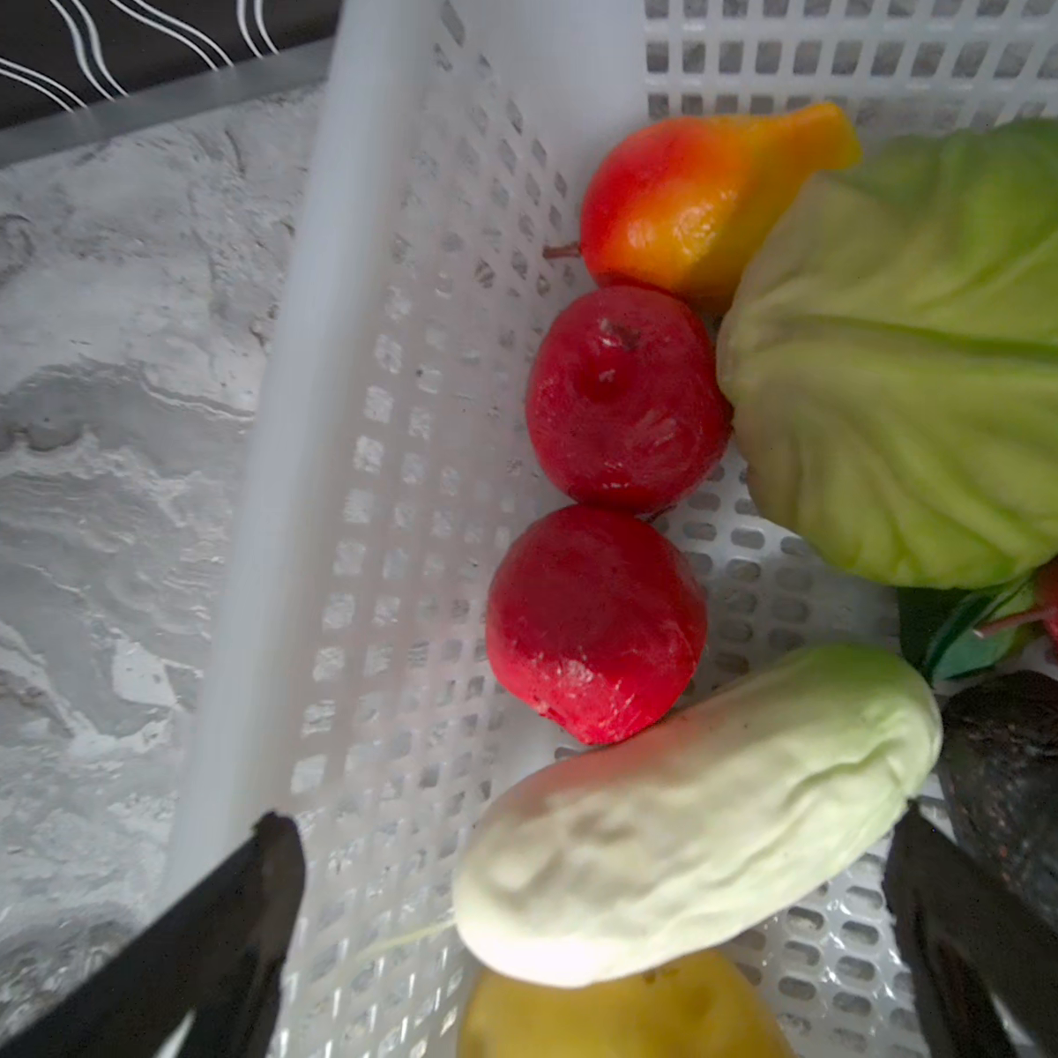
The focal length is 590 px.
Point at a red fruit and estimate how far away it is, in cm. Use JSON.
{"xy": [594, 600], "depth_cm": 14.4}
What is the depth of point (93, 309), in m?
0.254
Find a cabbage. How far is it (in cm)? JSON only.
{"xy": [953, 324], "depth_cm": 10.9}
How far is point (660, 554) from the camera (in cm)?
15.4
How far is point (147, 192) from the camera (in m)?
0.256
